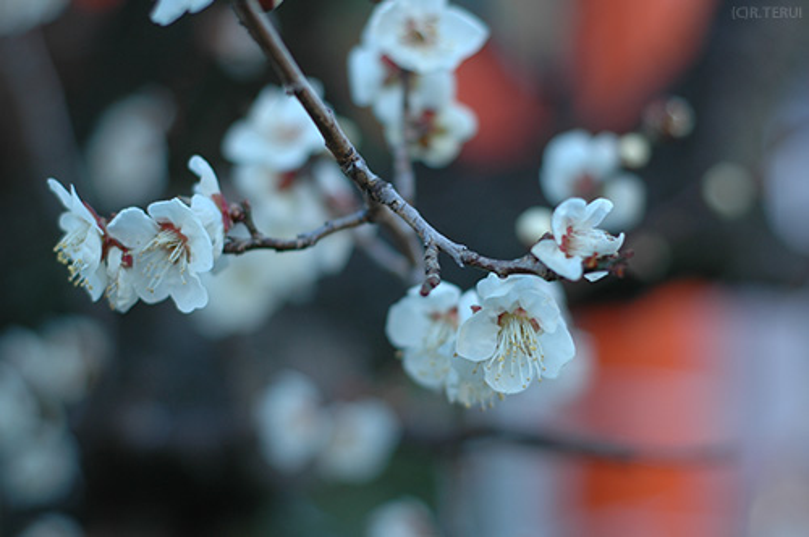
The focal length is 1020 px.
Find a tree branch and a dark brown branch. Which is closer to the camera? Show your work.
Tree branch: pixel (287, 243), depth ≈ 22.5 cm
Dark brown branch: pixel (580, 447), depth ≈ 31.6 cm
Depths: 22.5 < 31.6
Closer to the camera: tree branch
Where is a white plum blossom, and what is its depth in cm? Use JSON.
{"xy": [81, 241], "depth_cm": 23.0}
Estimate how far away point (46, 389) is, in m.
0.410
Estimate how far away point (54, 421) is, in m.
0.413
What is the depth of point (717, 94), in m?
0.441
